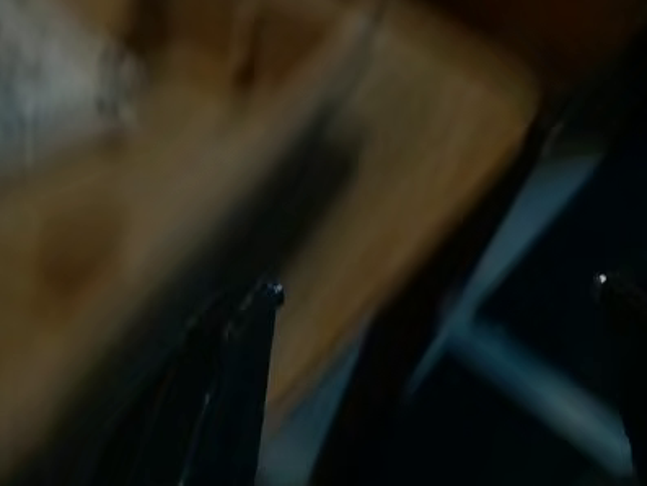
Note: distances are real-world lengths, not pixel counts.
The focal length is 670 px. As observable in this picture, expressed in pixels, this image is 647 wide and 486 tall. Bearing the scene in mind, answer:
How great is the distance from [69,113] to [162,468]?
155mm

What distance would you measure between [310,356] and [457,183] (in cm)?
8.7

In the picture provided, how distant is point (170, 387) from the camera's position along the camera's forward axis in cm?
8.1

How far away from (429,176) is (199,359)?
162 millimetres

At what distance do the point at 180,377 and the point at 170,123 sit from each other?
15.1cm

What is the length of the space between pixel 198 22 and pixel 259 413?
0.162 metres

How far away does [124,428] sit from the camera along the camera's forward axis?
0.079 metres

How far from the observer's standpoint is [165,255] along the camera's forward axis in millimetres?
140

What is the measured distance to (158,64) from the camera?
23.3 centimetres

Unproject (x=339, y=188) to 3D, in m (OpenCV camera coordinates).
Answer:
(0.006, -0.018, 0.222)

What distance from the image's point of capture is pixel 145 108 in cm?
22.1

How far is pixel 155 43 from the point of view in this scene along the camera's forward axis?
0.234 m

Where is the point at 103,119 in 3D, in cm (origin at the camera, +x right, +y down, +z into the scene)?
(-6.7, -3.8, 20.6)

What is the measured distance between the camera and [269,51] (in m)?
0.219

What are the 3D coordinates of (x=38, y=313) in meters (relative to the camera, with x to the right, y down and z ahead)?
(-0.073, 0.018, 0.176)

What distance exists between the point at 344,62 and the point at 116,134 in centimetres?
7.6

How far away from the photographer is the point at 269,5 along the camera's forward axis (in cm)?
21.1

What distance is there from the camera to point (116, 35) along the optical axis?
0.751 ft
